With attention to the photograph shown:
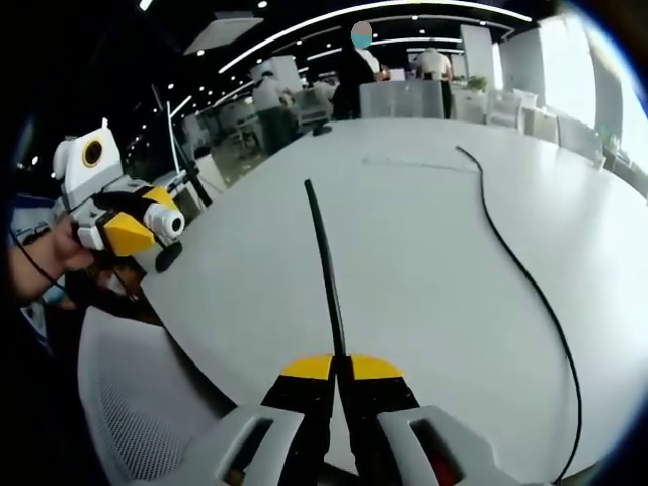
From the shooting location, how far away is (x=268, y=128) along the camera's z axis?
306.6 centimetres

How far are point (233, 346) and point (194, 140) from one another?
5.62 m

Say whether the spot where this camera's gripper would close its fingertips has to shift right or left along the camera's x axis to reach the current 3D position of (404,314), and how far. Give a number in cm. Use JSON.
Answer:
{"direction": "right", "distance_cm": 7.6}

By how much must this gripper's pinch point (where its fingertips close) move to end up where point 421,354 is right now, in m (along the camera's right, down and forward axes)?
(0.085, 0.043, 0.061)

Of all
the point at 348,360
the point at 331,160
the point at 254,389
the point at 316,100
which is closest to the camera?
the point at 348,360

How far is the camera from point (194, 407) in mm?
177

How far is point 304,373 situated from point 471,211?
1.196ft

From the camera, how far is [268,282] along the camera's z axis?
1.014 feet

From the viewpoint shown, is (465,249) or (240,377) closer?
(240,377)

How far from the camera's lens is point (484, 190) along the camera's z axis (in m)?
0.34

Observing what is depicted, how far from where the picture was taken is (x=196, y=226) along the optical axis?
1.742ft

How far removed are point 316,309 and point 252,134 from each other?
457.0cm

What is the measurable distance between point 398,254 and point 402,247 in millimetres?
15

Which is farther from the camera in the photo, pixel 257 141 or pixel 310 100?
pixel 257 141

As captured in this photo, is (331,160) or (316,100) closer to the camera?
(331,160)

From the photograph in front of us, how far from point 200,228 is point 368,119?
3.087 feet

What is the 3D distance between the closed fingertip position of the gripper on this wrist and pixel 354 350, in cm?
9.5

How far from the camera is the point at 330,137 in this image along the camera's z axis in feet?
2.68

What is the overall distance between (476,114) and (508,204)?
10.132ft

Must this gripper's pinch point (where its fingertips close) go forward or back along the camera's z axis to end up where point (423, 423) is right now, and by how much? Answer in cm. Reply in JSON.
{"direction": "back", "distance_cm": 8.1}

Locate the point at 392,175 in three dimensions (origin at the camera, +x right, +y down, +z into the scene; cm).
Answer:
(13.3, -17.3, 45.4)

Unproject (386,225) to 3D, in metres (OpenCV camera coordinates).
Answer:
(0.085, -0.043, 0.337)

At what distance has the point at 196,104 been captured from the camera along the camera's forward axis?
3.66 meters

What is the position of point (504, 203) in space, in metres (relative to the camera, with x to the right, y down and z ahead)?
(0.329, -0.094, 0.307)

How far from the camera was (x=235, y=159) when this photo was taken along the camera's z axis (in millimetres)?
3869

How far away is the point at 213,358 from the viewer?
23.2 cm

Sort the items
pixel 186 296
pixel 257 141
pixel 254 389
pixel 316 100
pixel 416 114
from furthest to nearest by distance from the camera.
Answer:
pixel 257 141 > pixel 316 100 > pixel 416 114 > pixel 186 296 > pixel 254 389
